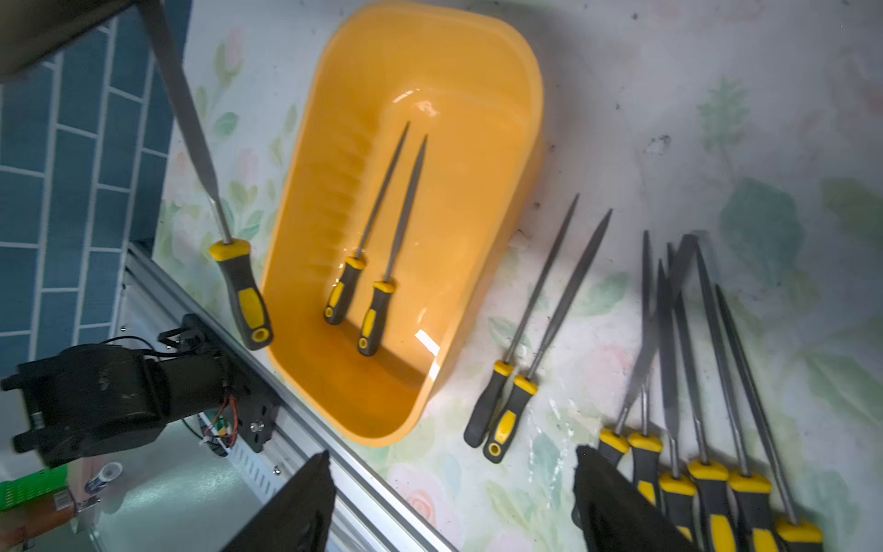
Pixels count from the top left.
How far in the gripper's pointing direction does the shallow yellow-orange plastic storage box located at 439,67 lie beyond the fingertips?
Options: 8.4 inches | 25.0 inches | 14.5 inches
8.4 inches
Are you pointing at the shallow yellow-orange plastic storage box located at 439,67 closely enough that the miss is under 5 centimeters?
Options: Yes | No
No
